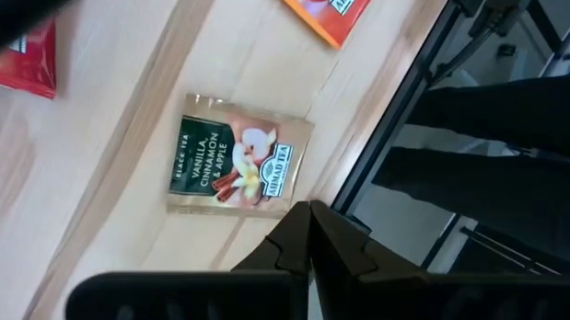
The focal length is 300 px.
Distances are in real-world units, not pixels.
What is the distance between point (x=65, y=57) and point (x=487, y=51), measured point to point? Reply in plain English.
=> It's about 1259 mm.
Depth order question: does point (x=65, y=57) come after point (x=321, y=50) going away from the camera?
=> No
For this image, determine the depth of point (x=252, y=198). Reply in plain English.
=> About 186 mm.
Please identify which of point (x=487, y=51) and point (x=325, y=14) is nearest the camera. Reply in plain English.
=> Closer: point (x=325, y=14)
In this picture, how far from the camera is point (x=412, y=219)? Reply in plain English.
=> Looks like 1380 mm.
